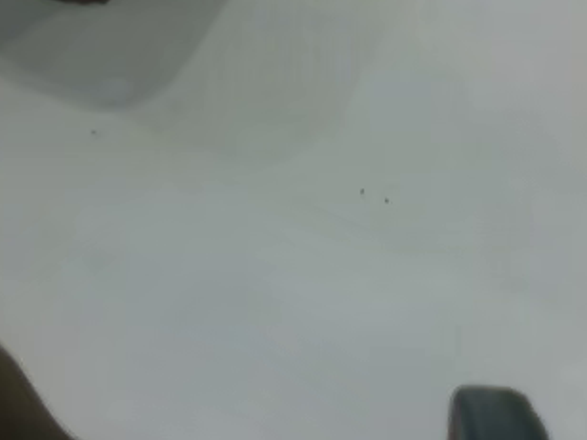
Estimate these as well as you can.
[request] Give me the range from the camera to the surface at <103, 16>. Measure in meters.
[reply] About 0.46 m.
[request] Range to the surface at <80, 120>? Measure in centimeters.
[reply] About 45 cm.
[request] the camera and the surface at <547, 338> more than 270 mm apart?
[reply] yes
